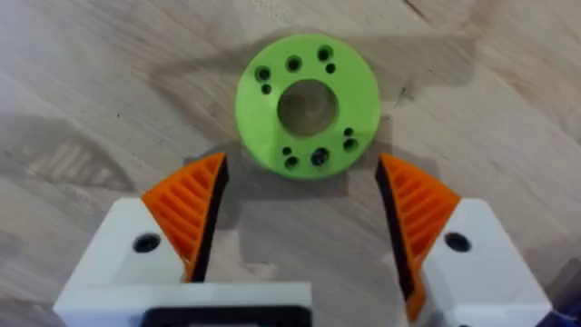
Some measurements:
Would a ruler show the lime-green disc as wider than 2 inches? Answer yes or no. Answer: yes
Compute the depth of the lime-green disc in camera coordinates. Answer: 7.6 inches
